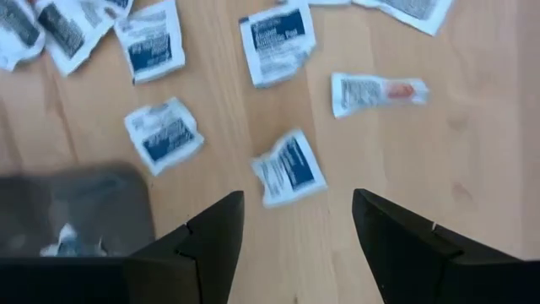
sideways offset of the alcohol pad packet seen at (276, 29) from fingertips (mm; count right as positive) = -6
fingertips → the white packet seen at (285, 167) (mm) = 93
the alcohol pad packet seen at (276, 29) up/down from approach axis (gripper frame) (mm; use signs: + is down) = -70
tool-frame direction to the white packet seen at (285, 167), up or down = down
